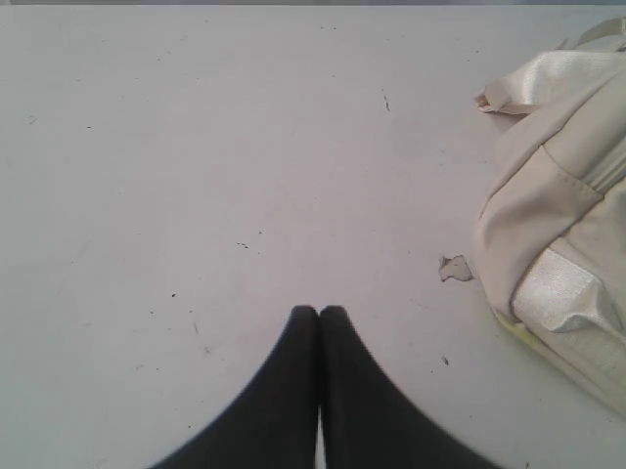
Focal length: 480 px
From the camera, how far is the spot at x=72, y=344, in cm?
26.9cm
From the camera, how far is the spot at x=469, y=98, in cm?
47.5cm
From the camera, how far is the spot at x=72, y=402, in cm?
24.4cm
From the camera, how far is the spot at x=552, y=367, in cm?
25.9cm
